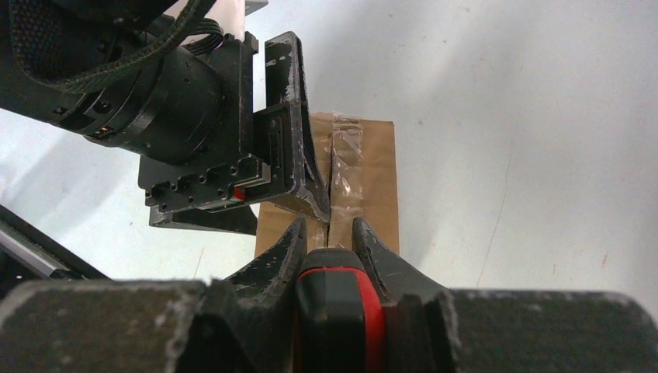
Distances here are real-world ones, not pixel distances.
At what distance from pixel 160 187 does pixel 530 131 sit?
406 millimetres

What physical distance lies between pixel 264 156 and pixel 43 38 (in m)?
0.094

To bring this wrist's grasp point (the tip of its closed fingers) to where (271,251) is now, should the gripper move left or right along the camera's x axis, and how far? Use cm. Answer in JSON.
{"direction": "left", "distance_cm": 1.8}

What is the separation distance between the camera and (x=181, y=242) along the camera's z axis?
34.5 centimetres

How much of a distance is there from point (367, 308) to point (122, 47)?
12.6 centimetres

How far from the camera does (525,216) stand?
363 millimetres

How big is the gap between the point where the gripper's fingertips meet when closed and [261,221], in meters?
0.116

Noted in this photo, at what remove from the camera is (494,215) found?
36.3 centimetres

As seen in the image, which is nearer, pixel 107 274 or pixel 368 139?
pixel 368 139

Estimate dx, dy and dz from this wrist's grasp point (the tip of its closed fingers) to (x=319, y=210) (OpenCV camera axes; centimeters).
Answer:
(-0.7, -0.3, 6.2)

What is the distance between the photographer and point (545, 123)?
406 mm

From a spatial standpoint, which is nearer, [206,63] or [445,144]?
[206,63]

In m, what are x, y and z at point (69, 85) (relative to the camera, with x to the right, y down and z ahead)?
(-0.087, -0.033, 0.109)

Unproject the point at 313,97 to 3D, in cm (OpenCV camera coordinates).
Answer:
(-2.2, -11.0, 41.3)

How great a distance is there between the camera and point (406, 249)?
0.348 meters

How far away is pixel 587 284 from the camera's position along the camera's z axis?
33.8cm

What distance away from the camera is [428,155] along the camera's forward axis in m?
0.387

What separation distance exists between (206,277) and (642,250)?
1.504ft

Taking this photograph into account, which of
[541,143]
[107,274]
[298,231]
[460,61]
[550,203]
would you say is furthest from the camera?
[460,61]

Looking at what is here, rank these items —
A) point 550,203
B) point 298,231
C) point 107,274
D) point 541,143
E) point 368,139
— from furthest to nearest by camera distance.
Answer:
point 541,143
point 550,203
point 107,274
point 368,139
point 298,231

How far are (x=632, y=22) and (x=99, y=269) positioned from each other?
74.2 centimetres

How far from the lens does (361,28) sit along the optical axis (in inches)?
17.95

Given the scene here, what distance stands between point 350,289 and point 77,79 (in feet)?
0.368

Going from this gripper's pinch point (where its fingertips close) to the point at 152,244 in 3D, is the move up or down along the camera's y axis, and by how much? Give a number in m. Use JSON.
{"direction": "down", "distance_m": 0.041}

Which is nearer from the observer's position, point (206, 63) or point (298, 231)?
point (298, 231)

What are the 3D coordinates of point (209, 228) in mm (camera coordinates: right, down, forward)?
(-84, 29, 229)

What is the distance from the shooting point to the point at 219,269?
33.7cm
